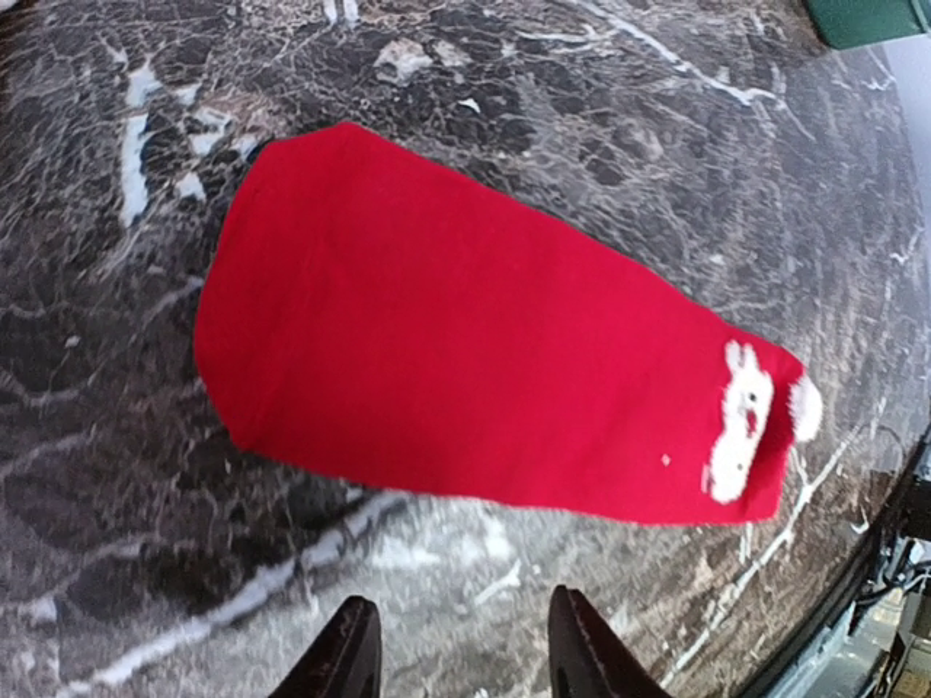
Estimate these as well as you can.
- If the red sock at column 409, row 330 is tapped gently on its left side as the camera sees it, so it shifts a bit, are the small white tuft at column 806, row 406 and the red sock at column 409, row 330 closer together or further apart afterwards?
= closer together
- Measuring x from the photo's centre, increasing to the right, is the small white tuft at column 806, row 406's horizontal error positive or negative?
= positive
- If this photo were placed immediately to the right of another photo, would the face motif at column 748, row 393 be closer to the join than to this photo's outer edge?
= no
